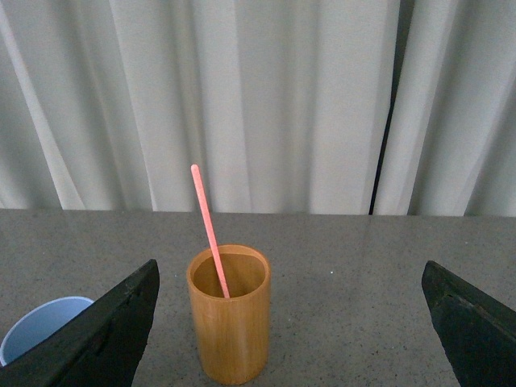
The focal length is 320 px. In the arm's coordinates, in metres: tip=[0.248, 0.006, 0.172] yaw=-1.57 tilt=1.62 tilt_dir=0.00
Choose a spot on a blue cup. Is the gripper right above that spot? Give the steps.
Blue cup: pixel (36, 326)
Going straight down, the gripper lands: below the image
Error right in the image ≈ -0.220 m
Error up in the image ≈ 0.129 m
Image right, in the arm's axes = (cos(yaw), sin(yaw)) = (cos(-1.57), sin(-1.57)) = (0.001, -1.000)
Image up, in the arm's axes = (-sin(yaw), cos(yaw)) = (1.000, 0.001)
Move = error right × image right + error up × image up = -0.220 × (0.001, -1.000) + 0.129 × (1.000, 0.001) = (0.129, 0.220) m
Target = tip + move = (0.248, 0.006) + (0.129, 0.220) = (0.377, 0.226) m
Distance to move = √(0.129² + 0.220²) = 0.255 m
Lined up (within 0.02 m)? 0.255 ≥ 0.02, so no
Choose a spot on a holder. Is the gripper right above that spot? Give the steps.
Holder: pixel (230, 318)
Going straight down, the gripper lands: below the image
Error right in the image ≈ -0.037 m
Error up in the image ≈ 0.126 m
Image right, in the arm's axes = (cos(yaw), sin(yaw)) = (cos(-1.57), sin(-1.57)) = (0.001, -1.000)
Image up, in the arm's axes = (-sin(yaw), cos(yaw)) = (1.000, 0.001)
Move = error right × image right + error up × image up = -0.037 × (0.001, -1.000) + 0.126 × (1.000, 0.001) = (0.126, 0.037) m
Target = tip + move = (0.248, 0.006) + (0.126, 0.037) = (0.374, 0.043) m
Distance to move = √(0.126² + 0.037²) = 0.131 m
Lined up (within 0.02 m)? 0.131 ≥ 0.02, so no
